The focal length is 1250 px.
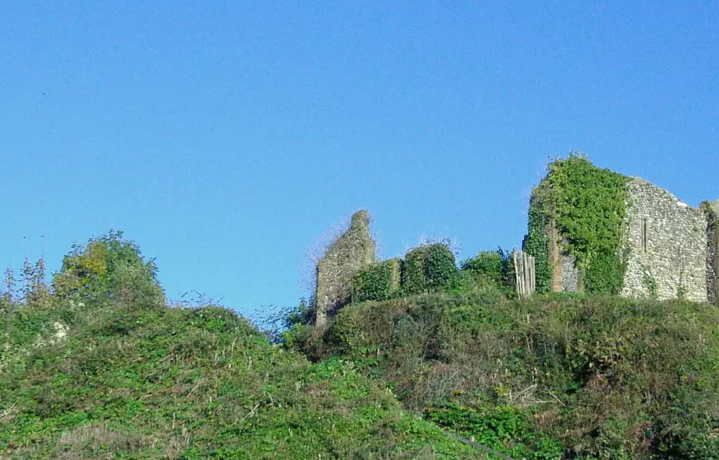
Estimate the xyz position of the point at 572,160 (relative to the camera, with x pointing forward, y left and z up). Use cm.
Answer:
(3309, -565, 185)

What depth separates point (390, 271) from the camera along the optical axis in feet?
111

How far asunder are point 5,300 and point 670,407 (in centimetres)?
1953

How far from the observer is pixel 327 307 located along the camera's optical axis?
35.3 m

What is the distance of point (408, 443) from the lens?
21958mm

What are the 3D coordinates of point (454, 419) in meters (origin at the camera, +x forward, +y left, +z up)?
(25.17, -1.91, -3.81)

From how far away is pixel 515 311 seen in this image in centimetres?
2890

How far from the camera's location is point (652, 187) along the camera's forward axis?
33.6 metres

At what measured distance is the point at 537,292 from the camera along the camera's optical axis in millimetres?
31635

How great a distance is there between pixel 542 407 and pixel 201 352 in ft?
23.8

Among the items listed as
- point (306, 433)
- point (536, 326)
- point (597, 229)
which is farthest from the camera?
point (597, 229)

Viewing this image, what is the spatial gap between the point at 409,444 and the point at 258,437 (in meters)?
2.80

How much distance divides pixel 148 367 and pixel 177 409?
2410 mm

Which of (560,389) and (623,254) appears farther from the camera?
(623,254)

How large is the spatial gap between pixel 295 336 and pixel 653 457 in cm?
1147

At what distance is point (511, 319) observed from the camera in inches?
1121

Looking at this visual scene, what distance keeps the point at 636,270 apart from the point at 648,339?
7.24 metres

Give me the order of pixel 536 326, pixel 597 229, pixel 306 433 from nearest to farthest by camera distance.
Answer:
1. pixel 306 433
2. pixel 536 326
3. pixel 597 229

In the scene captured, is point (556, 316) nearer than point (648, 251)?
Yes

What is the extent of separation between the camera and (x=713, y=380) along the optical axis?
949 inches

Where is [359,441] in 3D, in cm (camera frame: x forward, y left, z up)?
(2232, -1, -375)

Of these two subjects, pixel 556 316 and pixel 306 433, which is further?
pixel 556 316

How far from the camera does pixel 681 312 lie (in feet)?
92.0
